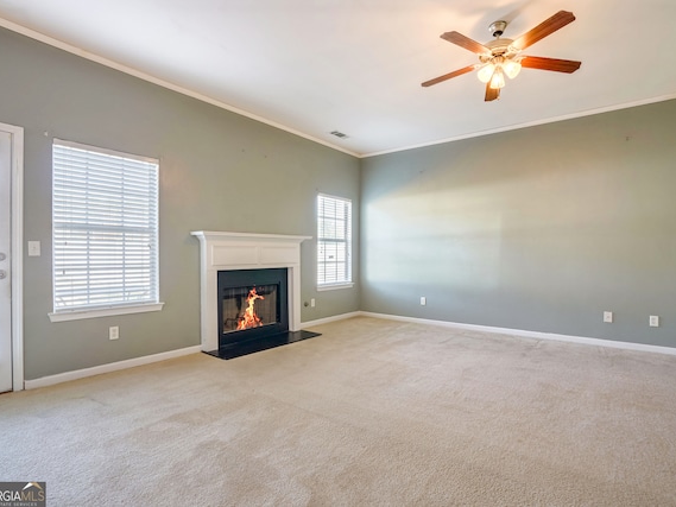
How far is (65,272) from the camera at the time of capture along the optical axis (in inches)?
126

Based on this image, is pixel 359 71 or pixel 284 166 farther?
pixel 284 166

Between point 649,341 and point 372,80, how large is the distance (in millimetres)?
4327

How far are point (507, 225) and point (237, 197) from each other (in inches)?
146

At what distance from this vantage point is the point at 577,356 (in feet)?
12.7

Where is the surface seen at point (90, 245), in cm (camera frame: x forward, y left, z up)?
(336, 225, 8)

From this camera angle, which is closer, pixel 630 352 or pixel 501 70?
pixel 501 70

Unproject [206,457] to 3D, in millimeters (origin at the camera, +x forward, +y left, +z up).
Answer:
(2021, 729, -1136)

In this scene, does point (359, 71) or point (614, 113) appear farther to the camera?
point (614, 113)

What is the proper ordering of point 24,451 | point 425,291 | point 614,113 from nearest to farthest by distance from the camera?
point 24,451, point 614,113, point 425,291

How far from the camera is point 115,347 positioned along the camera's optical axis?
3.48 meters

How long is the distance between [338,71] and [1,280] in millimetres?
3338

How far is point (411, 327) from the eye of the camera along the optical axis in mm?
5454

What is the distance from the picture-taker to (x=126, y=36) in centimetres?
299

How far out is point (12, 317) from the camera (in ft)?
9.64

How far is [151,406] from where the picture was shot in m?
2.69

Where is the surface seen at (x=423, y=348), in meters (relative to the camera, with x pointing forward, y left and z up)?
(4.27, -1.03, -1.14)

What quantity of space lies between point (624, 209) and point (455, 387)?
319cm

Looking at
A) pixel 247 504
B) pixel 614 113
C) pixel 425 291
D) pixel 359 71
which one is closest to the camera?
pixel 247 504

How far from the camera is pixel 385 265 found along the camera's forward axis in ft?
20.3

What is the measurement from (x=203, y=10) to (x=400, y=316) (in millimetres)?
4851

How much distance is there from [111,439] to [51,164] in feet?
7.65

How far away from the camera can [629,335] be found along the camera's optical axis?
4164 millimetres
